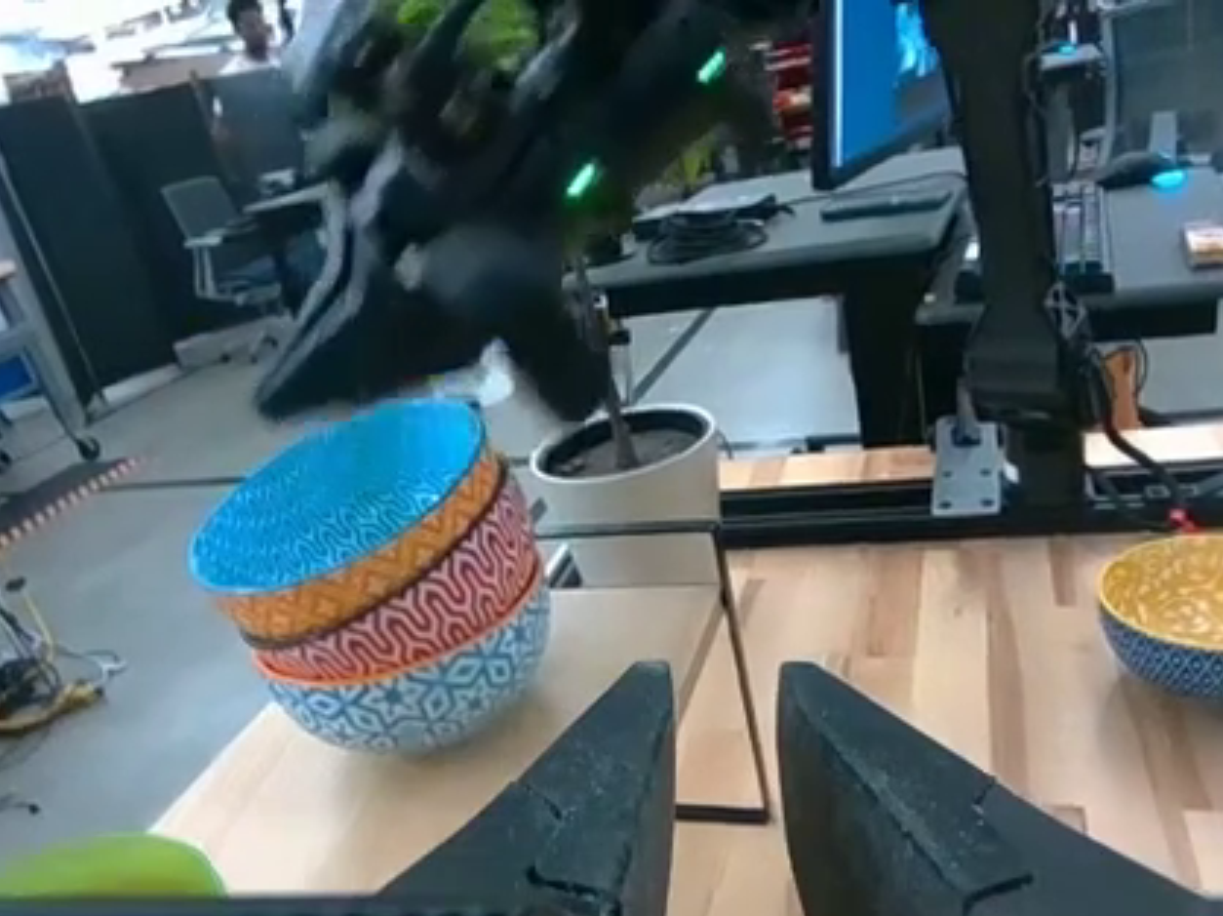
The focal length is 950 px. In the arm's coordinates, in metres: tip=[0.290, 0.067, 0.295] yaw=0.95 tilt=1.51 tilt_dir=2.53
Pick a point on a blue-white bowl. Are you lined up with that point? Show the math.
Blue-white bowl: at (414, 712)
Where the gripper would land, going straight down: below the image
Offset right in the image ≈ -0.117 m
Offset up in the image ≈ 0.193 m
Image right, in the arm's axes = (cos(yaw), sin(yaw)) = (cos(0.95), sin(0.95)) = (0.582, 0.813)
Image up, in the arm's axes = (-sin(yaw), cos(yaw)) = (-0.813, 0.582)
Move = offset right · image right + offset up · image up = -0.117 · (0.582, 0.813) + 0.193 · (-0.813, 0.582) = (-0.225, 0.017) m
Goal = tip + move = (0.290, 0.067) + (-0.225, 0.017) = (0.065, 0.084) m
Distance to move = √((-0.225)² + 0.017²) = 0.226 m
Lined up (within 0.02 m)? 0.226 ≥ 0.02, so no
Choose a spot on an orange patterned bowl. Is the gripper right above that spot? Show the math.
Orange patterned bowl: at (452, 604)
Where the gripper would land, going straight down: below the image
Offset right in the image ≈ -0.093 m
Offset up in the image ≈ 0.201 m
Image right, in the arm's axes = (cos(yaw), sin(yaw)) = (cos(0.95), sin(0.95)) = (0.582, 0.813)
Image up, in the arm's axes = (-sin(yaw), cos(yaw)) = (-0.813, 0.582)
Move = offset right · image right + offset up · image up = -0.093 · (0.582, 0.813) + 0.201 · (-0.813, 0.582) = (-0.218, 0.041) m
Goal = tip + move = (0.290, 0.067) + (-0.218, 0.041) = (0.072, 0.108) m
Distance to move = √((-0.218)² + 0.041²) = 0.222 m
Lined up (within 0.02 m)? 0.222 ≥ 0.02, so no
